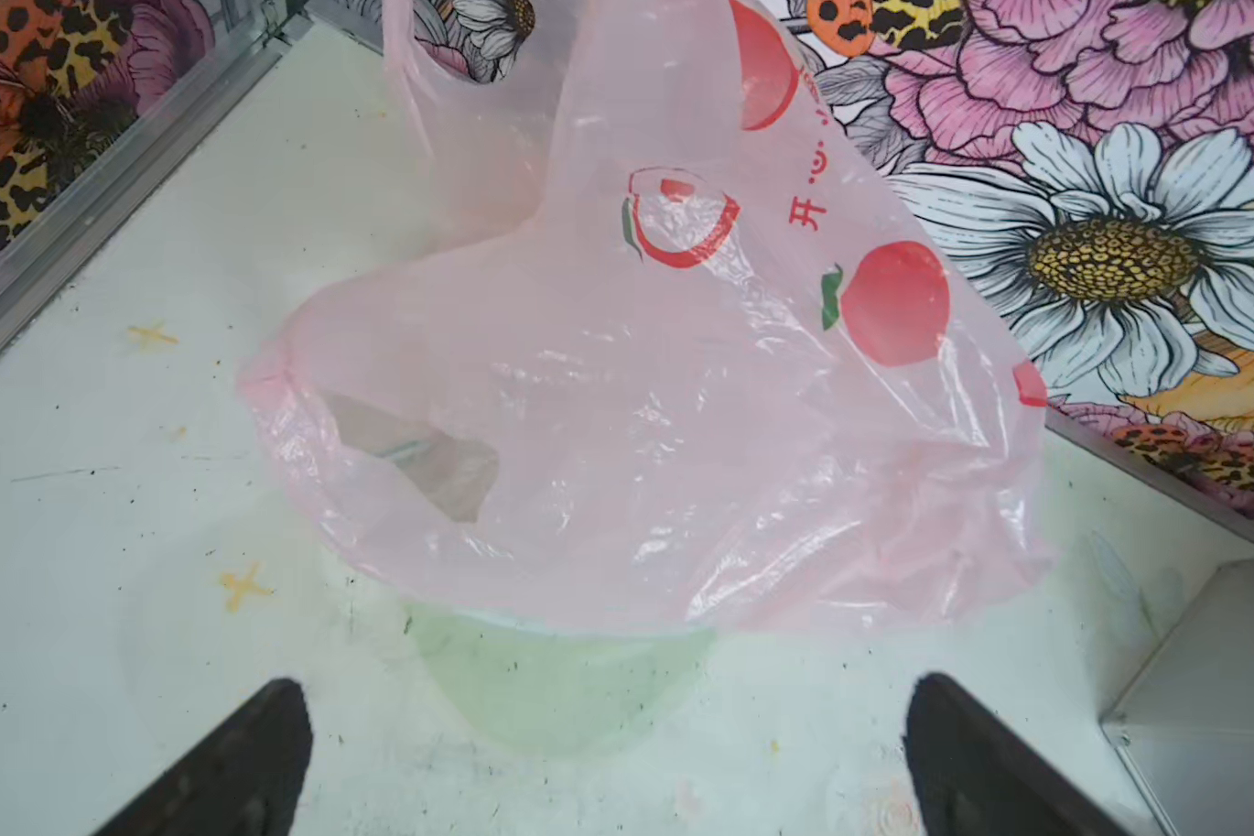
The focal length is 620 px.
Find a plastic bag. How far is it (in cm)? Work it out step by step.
Position in the image: (679, 409)
Endpoints: (591, 630), (785, 34)
Size in the image = sqrt((785 - 591)^2 + (630 - 34)^2) = 627 px
Actual size: about 28.4 cm
Depth = focal length * actual size / size in the image = 620 * 28.4 / 627 = 28.1 cm
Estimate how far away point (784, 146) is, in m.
0.288
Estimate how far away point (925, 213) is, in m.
0.468
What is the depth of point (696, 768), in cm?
33.5
